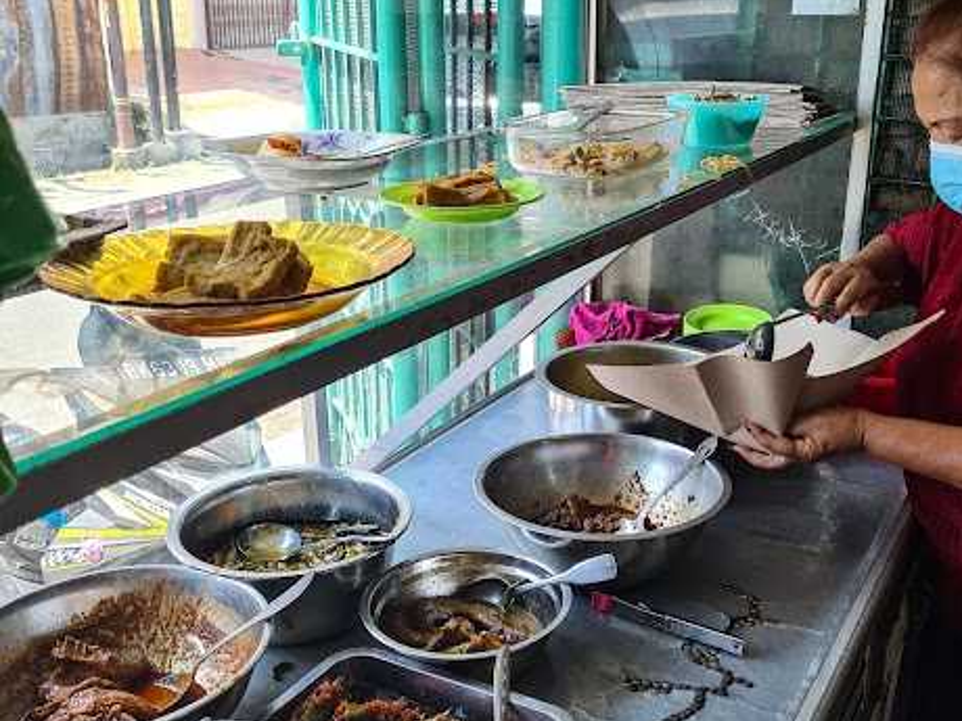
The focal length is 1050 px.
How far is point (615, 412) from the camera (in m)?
2.051
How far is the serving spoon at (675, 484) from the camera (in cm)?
172.0
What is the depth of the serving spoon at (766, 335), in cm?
176.0
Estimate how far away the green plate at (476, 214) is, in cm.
135.3
